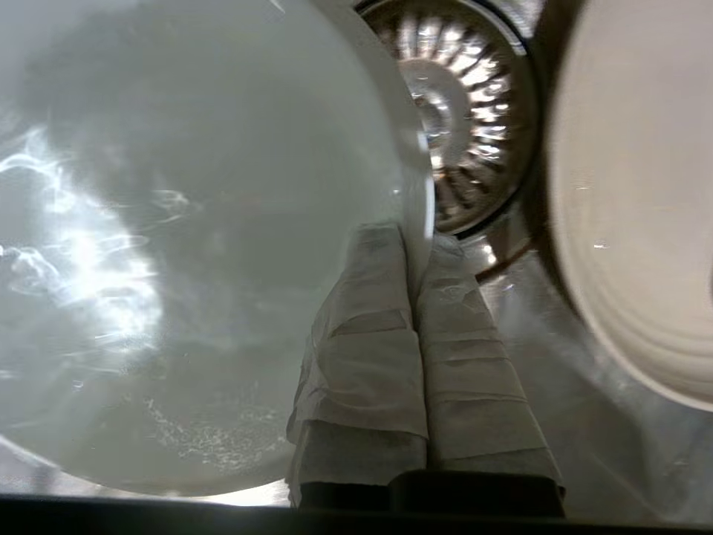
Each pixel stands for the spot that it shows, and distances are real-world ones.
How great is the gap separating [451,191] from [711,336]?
11.9 centimetres

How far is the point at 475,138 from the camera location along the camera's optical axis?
16.2cm

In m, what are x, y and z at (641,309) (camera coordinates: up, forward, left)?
(-0.016, 0.178, -0.107)

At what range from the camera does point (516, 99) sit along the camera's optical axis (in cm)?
15.6

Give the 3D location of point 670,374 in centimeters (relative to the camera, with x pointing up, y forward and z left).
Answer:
(-4.1, 18.0, -11.9)

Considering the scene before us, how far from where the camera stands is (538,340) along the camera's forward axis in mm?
189

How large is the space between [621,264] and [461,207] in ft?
0.210

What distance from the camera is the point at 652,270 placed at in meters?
0.177

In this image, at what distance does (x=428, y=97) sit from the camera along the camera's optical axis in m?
0.158

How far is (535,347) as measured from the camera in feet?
0.620

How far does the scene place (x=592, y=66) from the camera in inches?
6.06

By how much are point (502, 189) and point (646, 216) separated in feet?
0.185

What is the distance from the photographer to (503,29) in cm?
14.9

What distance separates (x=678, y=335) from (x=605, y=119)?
8.9 cm

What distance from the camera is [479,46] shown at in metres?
0.152

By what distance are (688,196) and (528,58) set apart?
0.264 feet

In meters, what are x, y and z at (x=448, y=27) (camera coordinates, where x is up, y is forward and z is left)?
(0.075, 0.150, -0.029)

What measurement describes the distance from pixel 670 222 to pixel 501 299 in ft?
0.219
